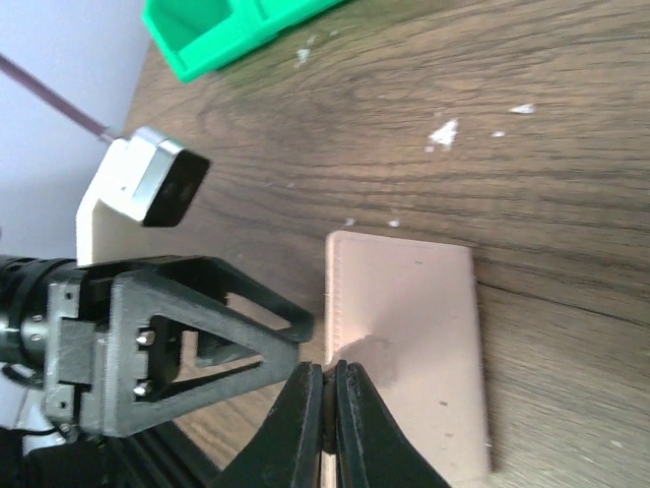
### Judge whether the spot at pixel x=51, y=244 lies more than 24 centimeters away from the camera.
Yes.

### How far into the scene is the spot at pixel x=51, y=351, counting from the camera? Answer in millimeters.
About 156 millimeters from the camera.

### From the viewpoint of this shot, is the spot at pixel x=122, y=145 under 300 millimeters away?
Yes.

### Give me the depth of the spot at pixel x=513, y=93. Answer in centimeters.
Its depth is about 20.8 centimeters.

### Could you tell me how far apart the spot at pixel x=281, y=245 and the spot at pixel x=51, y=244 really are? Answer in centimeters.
I get 46.5 centimeters.

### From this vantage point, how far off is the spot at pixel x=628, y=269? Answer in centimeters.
Roughly 16.1 centimeters.

